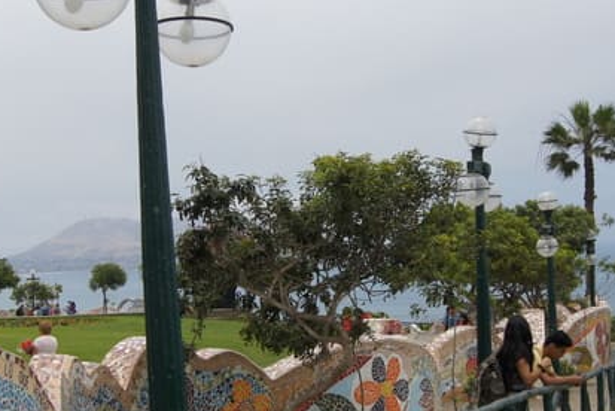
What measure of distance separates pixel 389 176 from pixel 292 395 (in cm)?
369

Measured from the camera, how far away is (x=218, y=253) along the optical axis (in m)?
11.8

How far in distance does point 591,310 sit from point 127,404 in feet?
50.9

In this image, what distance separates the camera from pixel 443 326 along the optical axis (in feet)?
98.4

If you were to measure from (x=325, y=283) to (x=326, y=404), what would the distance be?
8.57ft

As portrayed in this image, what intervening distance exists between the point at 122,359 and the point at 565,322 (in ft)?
43.1

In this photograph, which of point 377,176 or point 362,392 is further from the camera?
point 362,392

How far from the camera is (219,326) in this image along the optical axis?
111ft

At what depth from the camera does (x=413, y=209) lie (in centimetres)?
1228

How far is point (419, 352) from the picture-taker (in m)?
15.2

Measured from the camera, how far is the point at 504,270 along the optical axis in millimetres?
29195

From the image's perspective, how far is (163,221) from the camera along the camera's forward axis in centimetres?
451

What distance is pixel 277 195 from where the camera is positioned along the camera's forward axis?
12.0m

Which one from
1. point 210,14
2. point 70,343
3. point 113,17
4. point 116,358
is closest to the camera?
point 113,17

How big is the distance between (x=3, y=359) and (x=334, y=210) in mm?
5041

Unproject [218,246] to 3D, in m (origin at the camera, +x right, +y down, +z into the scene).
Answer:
(-1.04, 0.48, 11.81)

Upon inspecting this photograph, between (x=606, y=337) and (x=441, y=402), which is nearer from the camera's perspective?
(x=441, y=402)

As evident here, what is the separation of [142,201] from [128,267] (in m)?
74.0

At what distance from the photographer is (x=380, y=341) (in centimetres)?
1473

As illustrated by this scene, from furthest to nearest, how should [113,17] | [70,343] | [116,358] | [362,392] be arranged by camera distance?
[70,343]
[362,392]
[116,358]
[113,17]

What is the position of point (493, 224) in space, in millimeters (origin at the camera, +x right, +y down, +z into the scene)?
(4720, 481, 25749)

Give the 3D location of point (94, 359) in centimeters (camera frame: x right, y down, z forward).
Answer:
(-430, 312, 2047)
